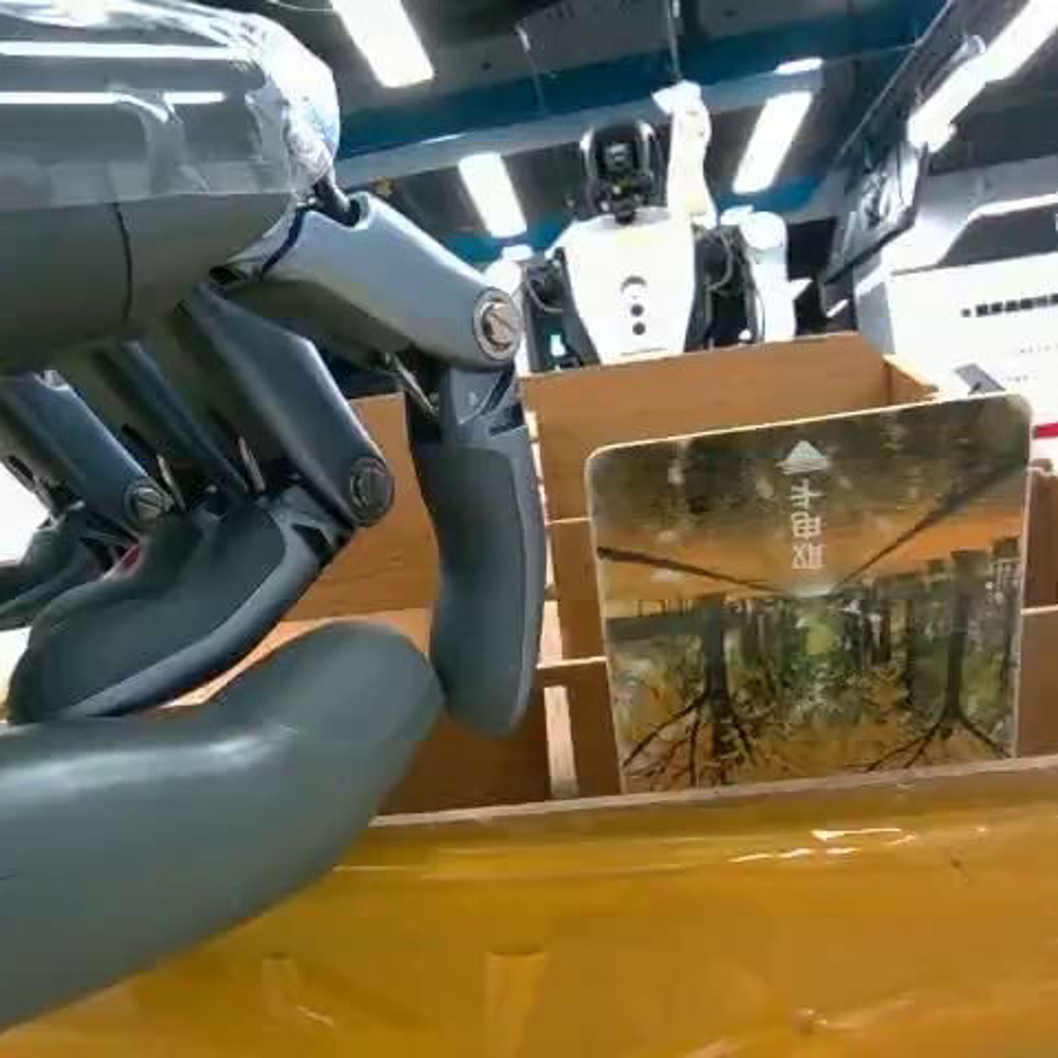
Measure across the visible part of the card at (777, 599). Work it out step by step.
Physical size ≈ 4.2 cm
Edges: (601, 618), (1022, 573)
Size in the image = √((1022 - 601)² + (618 - 573)²) = 423 px
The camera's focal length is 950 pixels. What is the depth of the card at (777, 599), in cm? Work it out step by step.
Distance = focal length × physical size / size in the image = 950 × 4.2 / 423 = 9.4 cm
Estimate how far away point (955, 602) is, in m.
0.10
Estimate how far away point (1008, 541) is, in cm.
9.2
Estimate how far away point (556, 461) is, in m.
0.23
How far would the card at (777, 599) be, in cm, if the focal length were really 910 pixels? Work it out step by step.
Distance = focal length × physical size / size in the image = 910 × 4.2 / 423 = 9.0 cm
